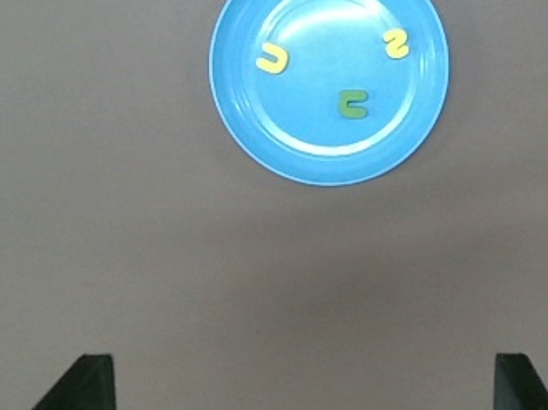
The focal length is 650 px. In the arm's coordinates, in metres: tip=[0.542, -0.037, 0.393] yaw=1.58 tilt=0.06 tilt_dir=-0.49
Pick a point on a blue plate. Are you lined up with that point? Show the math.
Blue plate: pixel (329, 52)
Where the gripper would land: (349, 131)
Error right in the picture ≈ -0.015 m
Error up in the picture ≈ 0.068 m
Picture right, in the arm's axes = (cos(yaw), sin(yaw)) = (cos(1.58), sin(1.58)) = (-0.009, 1.000)
Picture up, in the arm's axes = (-sin(yaw), cos(yaw)) = (-1.000, -0.009)
Move = error right × picture right + error up × picture up = -0.015 × (-0.009, 1.000) + 0.068 × (-1.000, -0.009) = (-0.068, -0.016) m
Target = tip + move = (0.542, -0.037) + (-0.068, -0.016) = (0.474, -0.053) m
Length of the move = √((-0.068)² + (-0.016)²) = 0.070 m
Lined up (within 0.02 m)? 0.070 ≥ 0.02, so no
